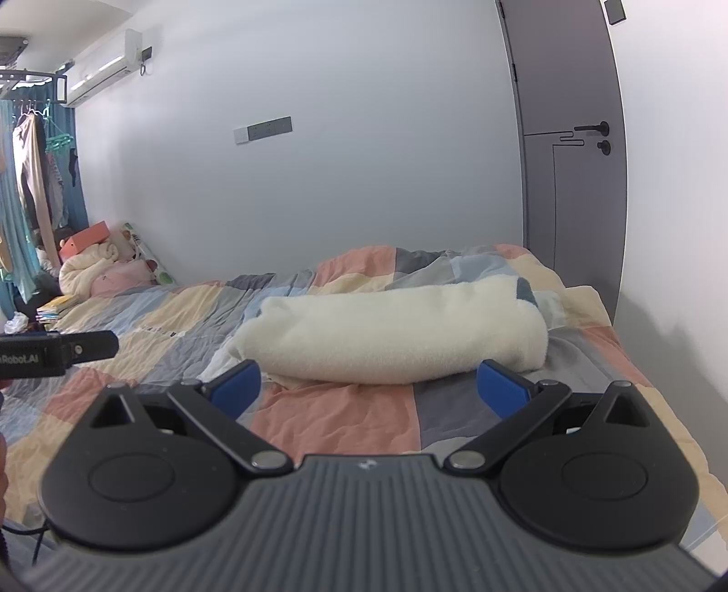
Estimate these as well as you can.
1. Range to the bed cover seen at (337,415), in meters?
It's roughly 0.42 m from the lens.
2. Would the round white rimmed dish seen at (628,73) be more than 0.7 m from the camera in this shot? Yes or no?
This photo doesn't show any round white rimmed dish.
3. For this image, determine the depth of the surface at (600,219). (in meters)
1.06 m or so.
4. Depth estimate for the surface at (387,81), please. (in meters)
The camera is 1.65 m from the surface at (387,81).
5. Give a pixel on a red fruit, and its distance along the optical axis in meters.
No red fruit in view, so I can't say.
